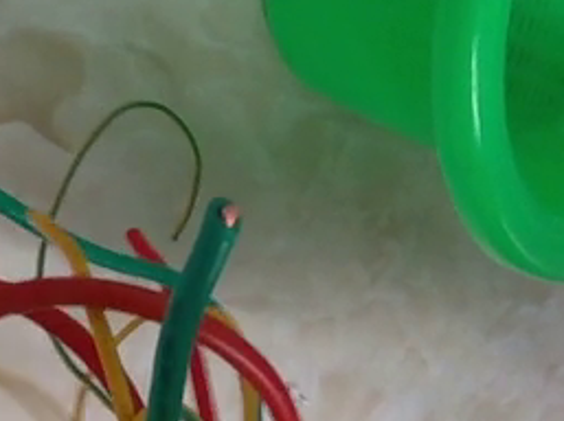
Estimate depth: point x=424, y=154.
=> Maybe 33.3 cm.
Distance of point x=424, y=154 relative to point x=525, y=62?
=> Estimated: 5.9 cm.
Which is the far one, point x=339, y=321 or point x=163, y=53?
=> Point x=339, y=321 is further.
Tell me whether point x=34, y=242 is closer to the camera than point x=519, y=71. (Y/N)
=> Y
